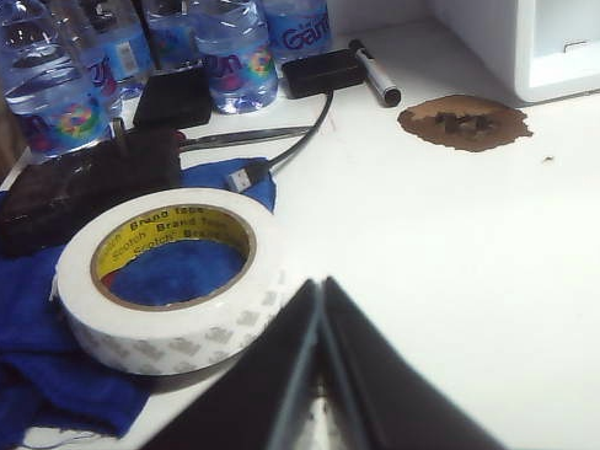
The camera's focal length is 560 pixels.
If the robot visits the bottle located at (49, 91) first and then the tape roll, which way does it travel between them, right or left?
right
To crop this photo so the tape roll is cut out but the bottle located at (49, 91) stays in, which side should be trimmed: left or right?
right
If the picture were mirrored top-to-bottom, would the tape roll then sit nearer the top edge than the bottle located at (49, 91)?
yes
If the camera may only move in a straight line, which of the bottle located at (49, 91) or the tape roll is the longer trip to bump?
the bottle
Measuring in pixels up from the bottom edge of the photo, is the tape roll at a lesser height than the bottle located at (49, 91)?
yes
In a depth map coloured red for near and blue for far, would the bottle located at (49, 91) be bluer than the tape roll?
yes
